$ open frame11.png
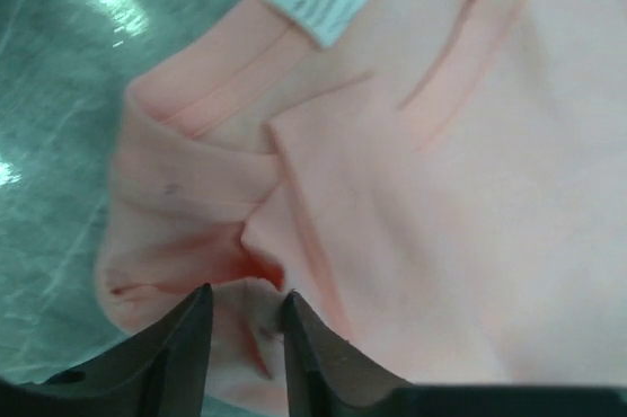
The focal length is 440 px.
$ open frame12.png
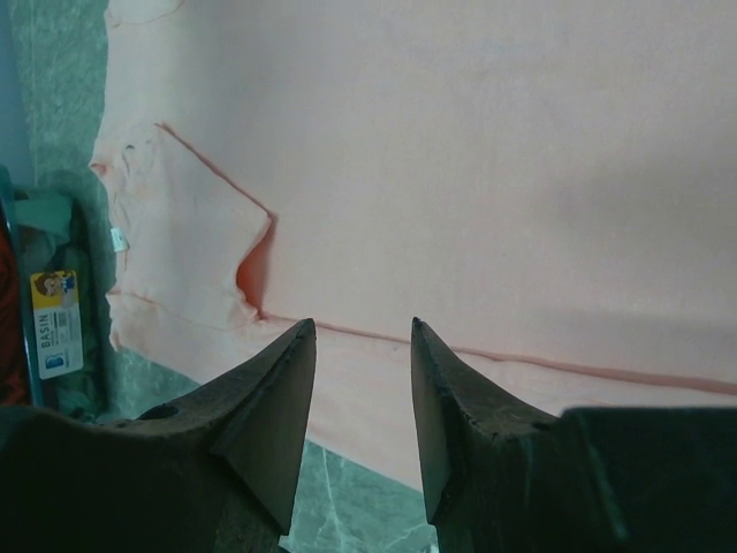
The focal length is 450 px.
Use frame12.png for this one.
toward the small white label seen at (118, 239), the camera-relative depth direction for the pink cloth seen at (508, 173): farther
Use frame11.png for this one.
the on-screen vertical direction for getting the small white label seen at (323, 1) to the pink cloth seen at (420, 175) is down
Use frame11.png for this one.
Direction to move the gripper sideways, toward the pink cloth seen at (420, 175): right.
